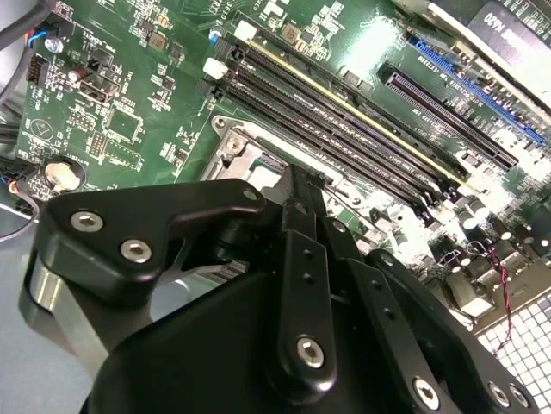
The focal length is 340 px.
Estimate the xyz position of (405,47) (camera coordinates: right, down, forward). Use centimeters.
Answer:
(6.2, -7.5, 16.1)

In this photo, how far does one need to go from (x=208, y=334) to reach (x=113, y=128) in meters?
0.16

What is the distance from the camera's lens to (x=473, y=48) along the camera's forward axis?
99mm

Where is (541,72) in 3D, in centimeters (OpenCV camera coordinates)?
(7.9, -3.9, 10.0)

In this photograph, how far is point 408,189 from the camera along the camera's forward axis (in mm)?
201

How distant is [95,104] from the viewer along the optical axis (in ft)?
0.60

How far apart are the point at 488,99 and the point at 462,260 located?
104 millimetres

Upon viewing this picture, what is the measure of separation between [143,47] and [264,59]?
6.0 cm

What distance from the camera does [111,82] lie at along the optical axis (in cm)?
17.5

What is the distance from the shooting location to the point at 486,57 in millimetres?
100

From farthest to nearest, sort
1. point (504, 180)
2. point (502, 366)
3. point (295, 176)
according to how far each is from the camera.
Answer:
point (504, 180) > point (295, 176) > point (502, 366)

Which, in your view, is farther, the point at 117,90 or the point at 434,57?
the point at 117,90

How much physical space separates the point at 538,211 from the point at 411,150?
0.10 meters

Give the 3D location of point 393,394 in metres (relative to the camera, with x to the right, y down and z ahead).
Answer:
(0.023, 0.036, 0.064)

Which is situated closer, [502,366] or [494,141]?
[502,366]

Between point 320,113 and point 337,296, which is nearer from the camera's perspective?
point 337,296

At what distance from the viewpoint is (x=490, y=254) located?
206 mm

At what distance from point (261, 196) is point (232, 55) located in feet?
0.24

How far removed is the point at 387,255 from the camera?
0.407 ft

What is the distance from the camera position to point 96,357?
2.51 inches

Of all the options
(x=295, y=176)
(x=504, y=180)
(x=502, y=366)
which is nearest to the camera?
(x=502, y=366)

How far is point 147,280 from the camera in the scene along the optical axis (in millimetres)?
68

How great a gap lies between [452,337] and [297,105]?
0.415 feet
